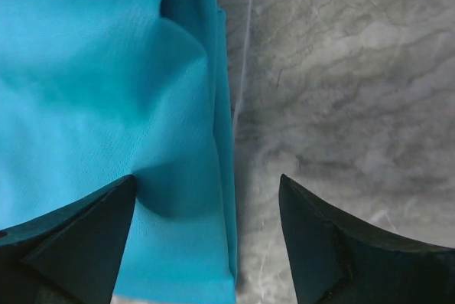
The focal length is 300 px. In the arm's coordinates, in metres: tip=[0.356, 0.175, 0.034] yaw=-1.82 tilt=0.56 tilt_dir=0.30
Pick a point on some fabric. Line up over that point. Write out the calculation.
Fabric: pixel (97, 77)
Where the gripper would land: (205, 184)
Gap right in the picture ≈ -0.037 m
Gap up in the picture ≈ 0.055 m
Picture right, in the arm's axes = (cos(yaw), sin(yaw)) = (cos(-1.82), sin(-1.82)) = (-0.247, -0.969)
Picture up, in the arm's axes = (-sin(yaw), cos(yaw)) = (0.969, -0.247)
Move = gap right × picture right + gap up × picture up = -0.037 × (-0.247, -0.969) + 0.055 × (0.969, -0.247) = (0.062, 0.022) m
Goal = tip + move = (0.356, 0.175) + (0.062, 0.022) = (0.418, 0.197) m
Length of the move = √(0.062² + 0.022²) = 0.066 m
Already lined up (within 0.02 m)? 0.066 ≥ 0.02, so no
